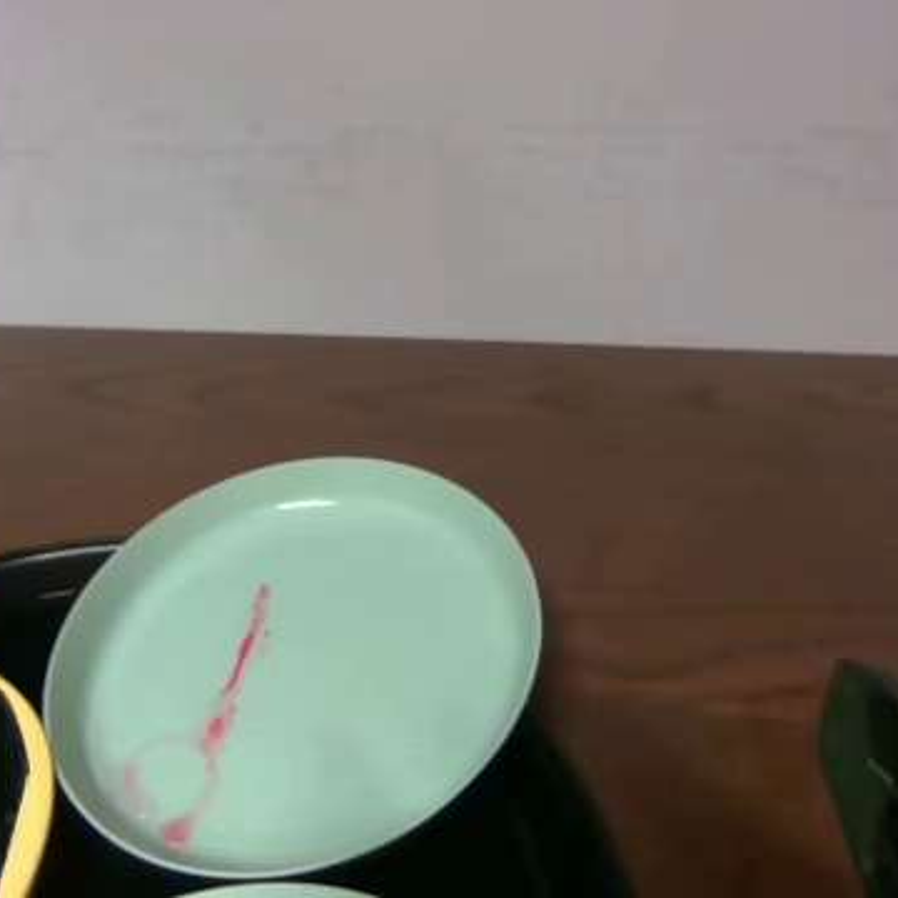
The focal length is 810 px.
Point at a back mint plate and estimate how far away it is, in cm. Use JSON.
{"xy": [293, 659], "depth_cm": 31.0}
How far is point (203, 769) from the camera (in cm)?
27.8
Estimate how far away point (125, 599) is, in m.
0.329
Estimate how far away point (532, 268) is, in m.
0.594
